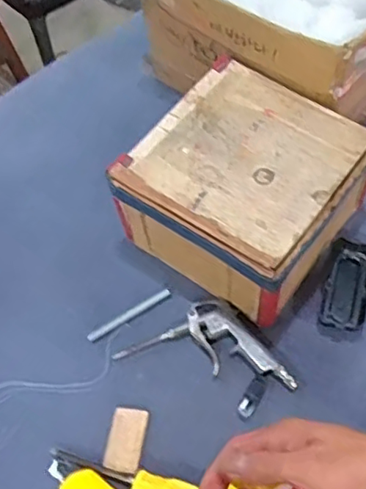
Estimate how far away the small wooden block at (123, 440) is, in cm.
57.6
